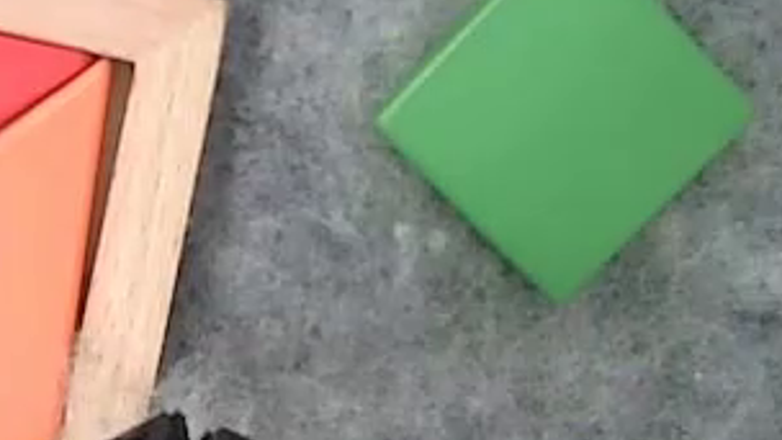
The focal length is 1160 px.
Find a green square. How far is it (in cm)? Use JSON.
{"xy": [572, 106], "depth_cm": 14.9}
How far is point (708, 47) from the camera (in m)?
0.16
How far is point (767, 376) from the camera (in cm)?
16.4
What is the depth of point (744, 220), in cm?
16.0
